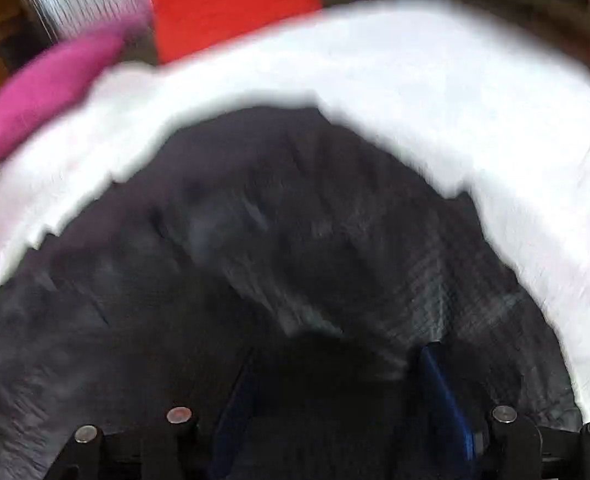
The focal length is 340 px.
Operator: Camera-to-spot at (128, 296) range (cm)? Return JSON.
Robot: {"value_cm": 16.7}
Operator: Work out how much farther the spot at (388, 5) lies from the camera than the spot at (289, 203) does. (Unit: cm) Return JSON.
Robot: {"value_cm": 34.2}
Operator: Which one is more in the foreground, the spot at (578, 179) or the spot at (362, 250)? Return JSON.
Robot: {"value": "spot at (362, 250)"}
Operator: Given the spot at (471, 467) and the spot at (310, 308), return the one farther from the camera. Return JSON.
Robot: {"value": "spot at (310, 308)"}
